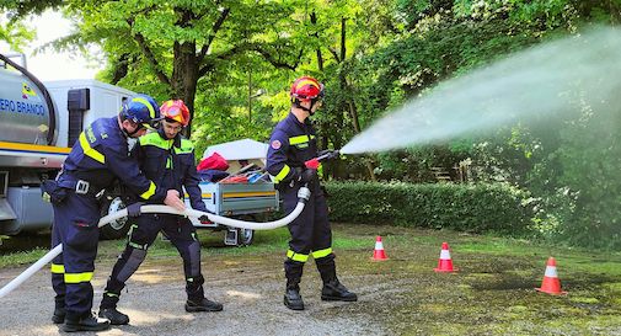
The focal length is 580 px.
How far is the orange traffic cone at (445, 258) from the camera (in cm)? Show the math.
Endpoints: (444, 241), (444, 272)
True size ≈ 37.9 cm
Apparent size = 272 − 241 = 31 px
Distance from the camera = focal length × true size ÷ apparent size = 580 × 37.9 ÷ 31 = 709.1 cm
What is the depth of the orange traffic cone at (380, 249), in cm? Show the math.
Endpoints: (379, 235), (379, 260)
True size ≈ 37.1 cm
Apparent size = 260 − 235 = 25 px
Distance from the camera = focal length × true size ÷ apparent size = 580 × 37.1 ÷ 25 = 860.7 cm
